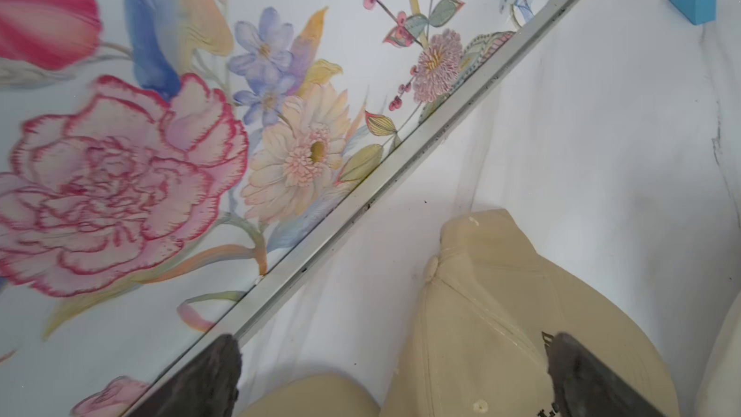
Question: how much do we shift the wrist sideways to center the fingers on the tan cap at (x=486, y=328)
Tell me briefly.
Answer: About 51 millimeters to the right.

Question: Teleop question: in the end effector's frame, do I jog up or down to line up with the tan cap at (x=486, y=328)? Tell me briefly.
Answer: It's down.

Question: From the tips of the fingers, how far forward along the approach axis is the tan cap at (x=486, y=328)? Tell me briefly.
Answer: That'd be 60 millimeters.

